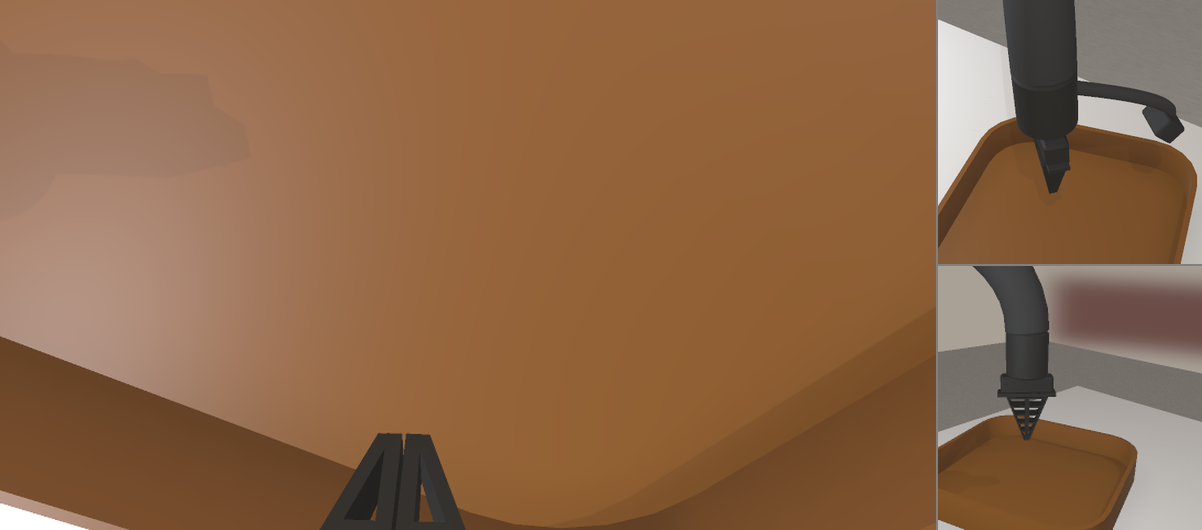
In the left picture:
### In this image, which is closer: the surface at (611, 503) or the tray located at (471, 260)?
Should be the tray located at (471, 260).

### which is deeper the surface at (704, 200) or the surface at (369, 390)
That's the surface at (369, 390).

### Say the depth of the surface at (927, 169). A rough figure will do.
Maybe 18 centimeters.

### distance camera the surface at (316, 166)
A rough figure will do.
Depth: 19 centimeters.

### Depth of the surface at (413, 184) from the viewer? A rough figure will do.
About 19 centimeters.

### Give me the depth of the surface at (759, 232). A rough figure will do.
20 centimeters.

